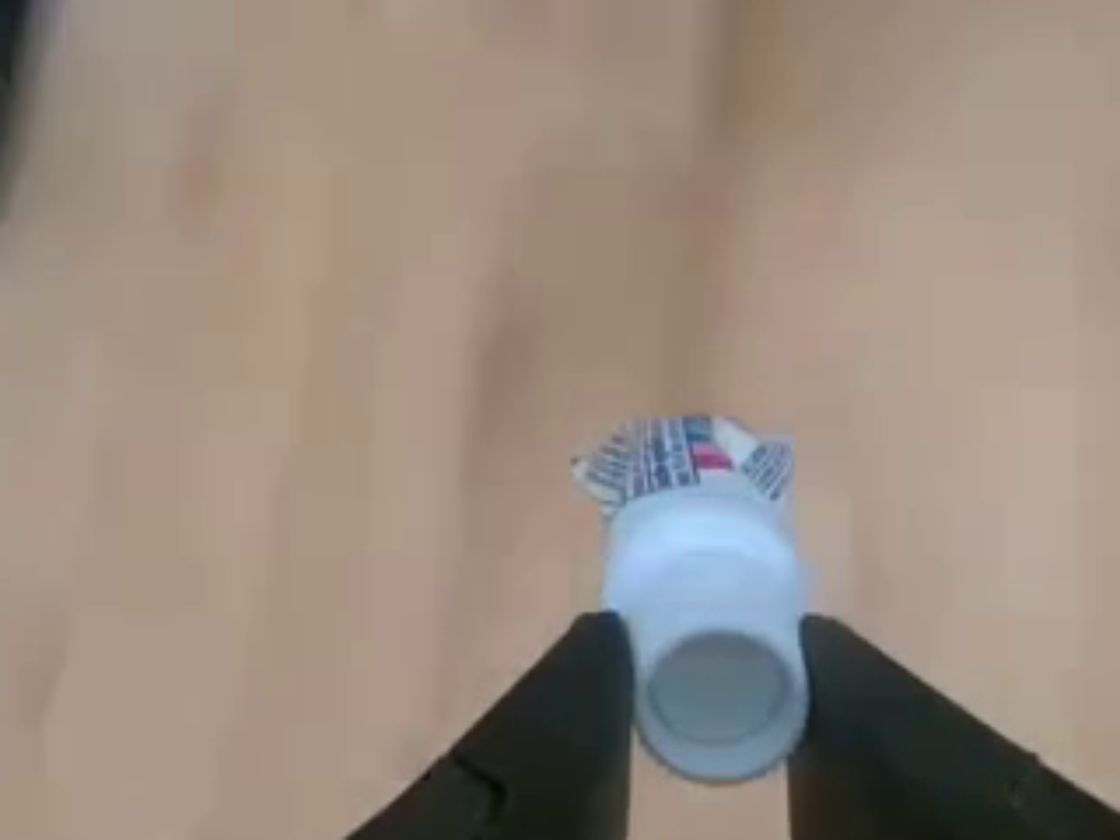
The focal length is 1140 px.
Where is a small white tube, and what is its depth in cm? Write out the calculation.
Location: (698, 607)
Edge pixels: (611, 609), (806, 588)
Size in the image = sqrt((806 - 611)^2 + (609 - 588)^2) = 196 px
Real size: about 1.8 cm
Depth = focal length * real size / size in the image = 1140 * 1.8 / 196 = 10.5 cm
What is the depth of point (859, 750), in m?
0.079
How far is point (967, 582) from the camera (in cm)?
24.4
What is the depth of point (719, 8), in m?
0.293
